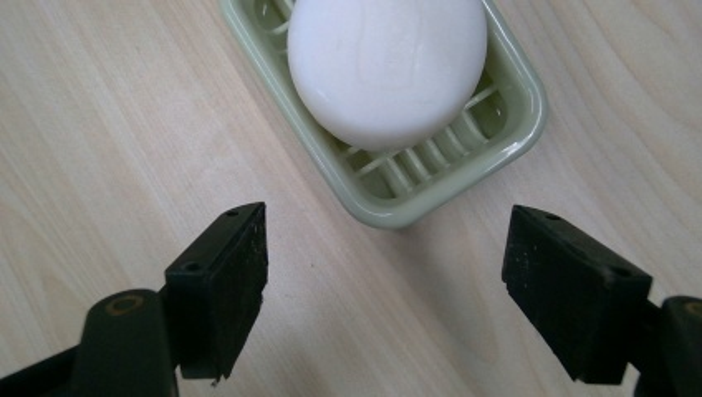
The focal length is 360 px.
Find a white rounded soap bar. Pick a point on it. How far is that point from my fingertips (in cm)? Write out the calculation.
Where the fingertips would meet: at (378, 219), depth ≈ 11.2 cm
White rounded soap bar: at (386, 55), depth ≈ 11.0 cm
Forward = object depth - fingertip depth = 11.0 - 11.2 = -0.2 cm
Right of the fingertips ≈ 0.2 cm
Down from the fingertips ≈ -5.0 cm
Straight-line distance = sqrt(forward^2 + right^2 + down^2) = sqrt((-0.2)^2 + 0.2^2 + (-5.0)^2) = 5.0 cm
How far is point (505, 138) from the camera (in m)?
0.131
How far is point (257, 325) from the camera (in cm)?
17.4
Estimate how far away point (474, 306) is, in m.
0.166
